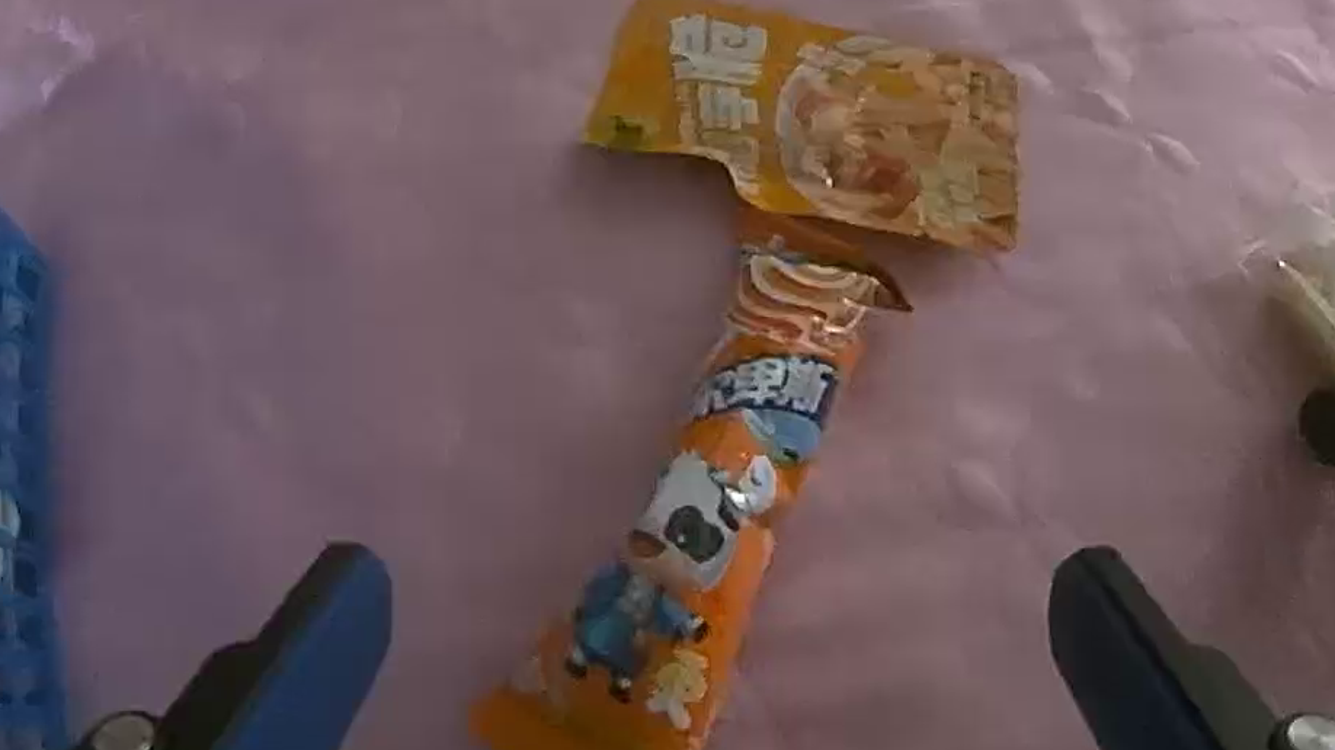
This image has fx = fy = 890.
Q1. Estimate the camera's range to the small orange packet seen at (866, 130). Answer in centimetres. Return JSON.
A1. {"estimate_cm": 18.6}

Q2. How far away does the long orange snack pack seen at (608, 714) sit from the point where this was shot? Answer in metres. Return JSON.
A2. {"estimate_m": 0.123}

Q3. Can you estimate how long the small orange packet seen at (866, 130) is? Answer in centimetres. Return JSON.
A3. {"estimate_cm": 9.2}

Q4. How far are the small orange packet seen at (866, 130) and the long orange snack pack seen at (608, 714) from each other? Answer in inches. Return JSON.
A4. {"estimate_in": 5.0}

